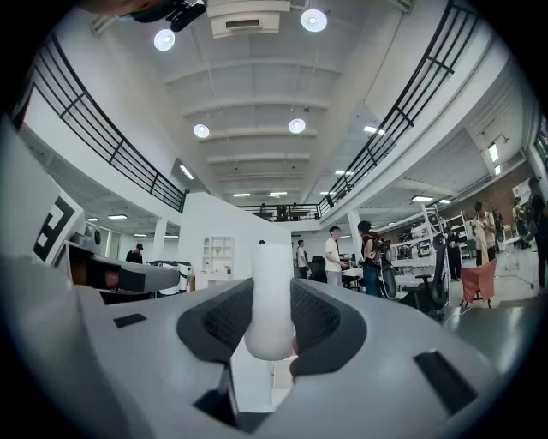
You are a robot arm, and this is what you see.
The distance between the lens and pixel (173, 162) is 3.77 m.
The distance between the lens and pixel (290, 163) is 6.25 m.
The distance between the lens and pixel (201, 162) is 5.17 m.
